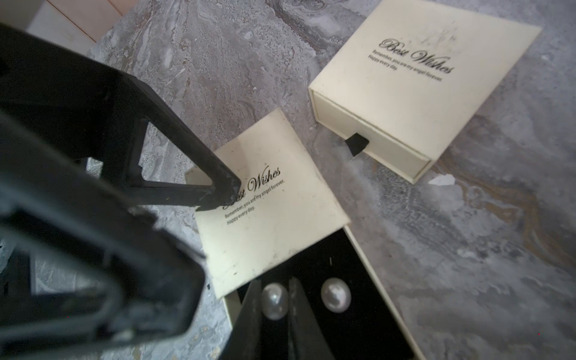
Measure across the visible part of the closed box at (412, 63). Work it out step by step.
True span ≈ 8.1 cm
Opposite edges: (362, 23), (474, 113)
Span in the image = √((474 − 362)² + (113 − 23)²) = 144 px
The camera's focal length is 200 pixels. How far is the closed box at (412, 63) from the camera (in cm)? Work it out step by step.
Distance from the camera = focal length × true span / span in the image = 200 × 8.1 / 144 = 11.2 cm
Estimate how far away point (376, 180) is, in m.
0.130
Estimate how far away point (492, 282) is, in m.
0.099
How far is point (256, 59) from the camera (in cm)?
20.1
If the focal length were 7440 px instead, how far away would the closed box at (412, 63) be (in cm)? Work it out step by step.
Distance from the camera = focal length × true span / span in the image = 7440 × 8.1 / 144 = 418.5 cm
